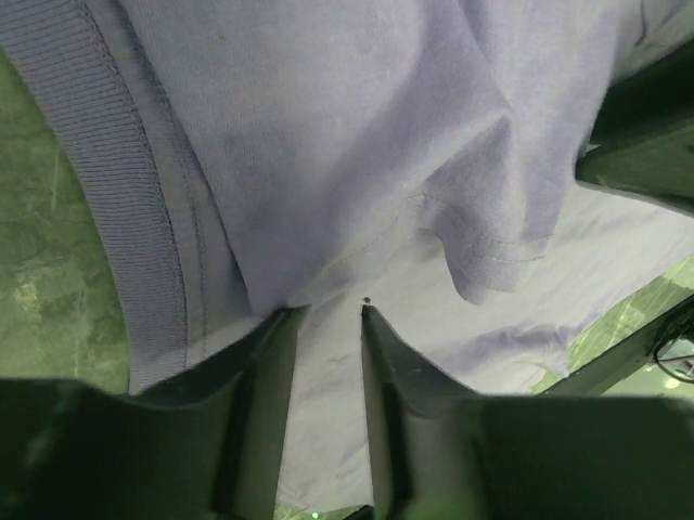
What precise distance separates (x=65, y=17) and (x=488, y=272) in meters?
0.131

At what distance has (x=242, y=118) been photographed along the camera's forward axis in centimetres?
11.1

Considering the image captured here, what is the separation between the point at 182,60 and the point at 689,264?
1.871 feet

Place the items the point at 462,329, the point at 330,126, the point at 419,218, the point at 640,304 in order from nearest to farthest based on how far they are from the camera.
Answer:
the point at 330,126, the point at 419,218, the point at 462,329, the point at 640,304

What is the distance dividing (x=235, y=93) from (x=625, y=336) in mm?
548

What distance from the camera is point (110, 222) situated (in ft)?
0.365

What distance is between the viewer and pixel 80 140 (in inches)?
3.86

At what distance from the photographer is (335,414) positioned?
0.228 m

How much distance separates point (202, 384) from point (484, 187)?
97mm

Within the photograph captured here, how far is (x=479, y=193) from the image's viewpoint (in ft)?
0.427

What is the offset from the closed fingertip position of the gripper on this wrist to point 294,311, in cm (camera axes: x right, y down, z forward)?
(-1.1, -0.1, -0.6)

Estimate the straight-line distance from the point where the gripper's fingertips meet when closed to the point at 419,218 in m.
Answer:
0.047

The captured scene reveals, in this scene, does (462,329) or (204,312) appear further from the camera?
(462,329)

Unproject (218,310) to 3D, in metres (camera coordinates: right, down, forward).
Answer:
(-0.044, 0.016, 0.146)

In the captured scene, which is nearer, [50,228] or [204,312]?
[50,228]

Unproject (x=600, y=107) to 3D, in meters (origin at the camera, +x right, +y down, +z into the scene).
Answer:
(0.104, -0.063, 0.171)

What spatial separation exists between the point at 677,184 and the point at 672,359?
0.589 meters

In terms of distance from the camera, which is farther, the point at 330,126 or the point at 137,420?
the point at 330,126

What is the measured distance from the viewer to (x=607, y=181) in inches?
6.13

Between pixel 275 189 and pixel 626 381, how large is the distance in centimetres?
68.6

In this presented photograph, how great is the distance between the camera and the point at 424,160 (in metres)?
0.123

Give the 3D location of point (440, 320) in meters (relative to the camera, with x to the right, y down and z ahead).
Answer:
(0.053, 0.032, 0.234)

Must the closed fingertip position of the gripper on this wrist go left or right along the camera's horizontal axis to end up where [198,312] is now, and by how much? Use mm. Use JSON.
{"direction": "left", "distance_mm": 43}

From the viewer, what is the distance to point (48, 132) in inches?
3.69

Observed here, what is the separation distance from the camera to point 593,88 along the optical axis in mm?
155

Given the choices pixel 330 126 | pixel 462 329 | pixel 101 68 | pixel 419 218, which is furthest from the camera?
pixel 462 329

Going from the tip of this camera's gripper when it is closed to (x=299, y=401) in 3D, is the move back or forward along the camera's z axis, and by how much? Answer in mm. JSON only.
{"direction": "forward", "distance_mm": 51}
